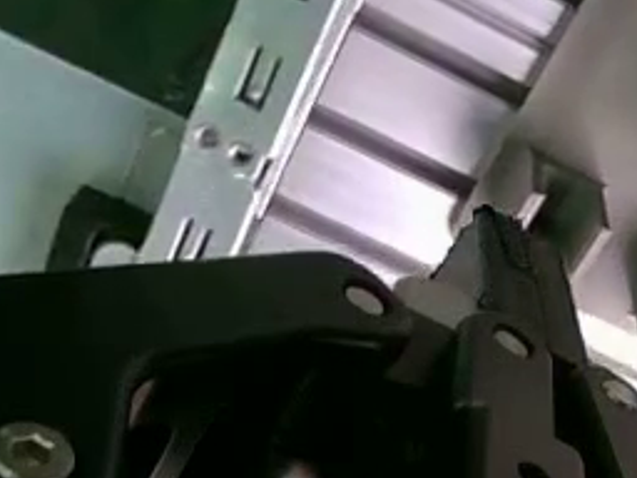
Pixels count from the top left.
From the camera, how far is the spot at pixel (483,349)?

0.116 m.

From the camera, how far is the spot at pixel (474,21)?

0.340 m.

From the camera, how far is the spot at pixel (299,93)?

0.181 m.

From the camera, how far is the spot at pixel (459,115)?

0.355 m.

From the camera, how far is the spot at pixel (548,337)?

0.132 m.

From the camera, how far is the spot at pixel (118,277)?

0.105 m.

